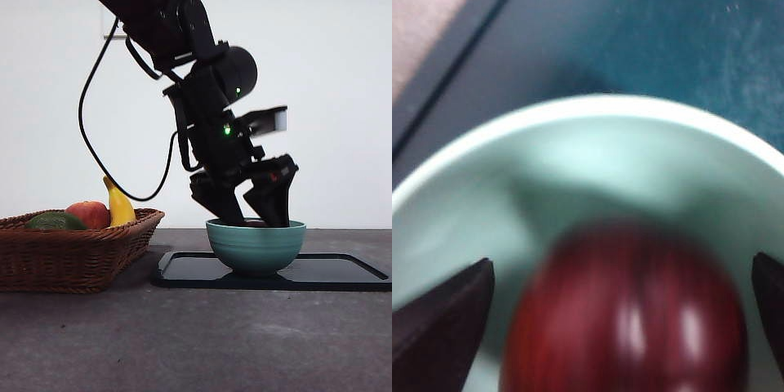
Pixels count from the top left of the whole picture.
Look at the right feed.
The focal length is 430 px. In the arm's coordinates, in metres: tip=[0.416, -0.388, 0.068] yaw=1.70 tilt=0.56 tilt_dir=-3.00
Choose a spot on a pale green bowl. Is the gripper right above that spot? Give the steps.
Pale green bowl: at (600, 159)
Going straight down, the gripper lands at: (628, 268)
Gap right in the image ~ -0.008 m
Gap up in the image ~ 0.032 m
Image right, in the arm's axes = (cos(yaw), sin(yaw)) = (cos(1.70), sin(1.70)) = (-0.129, 0.992)
Image up, in the arm's axes = (-sin(yaw), cos(yaw)) = (-0.992, -0.129)
Move = gap right * image right + gap up * image up = -0.008 * (-0.129, 0.992) + 0.032 * (-0.992, -0.129) = (-0.031, -0.012) m
New position = tip + move = (0.416, -0.388) + (-0.031, -0.012) = (0.385, -0.400) m
Distance to move = sqrt((-0.031)**2 + (-0.012)**2) = 0.033 m
Lined up (within 0.02 m)? 0.033 >= 0.02, so no
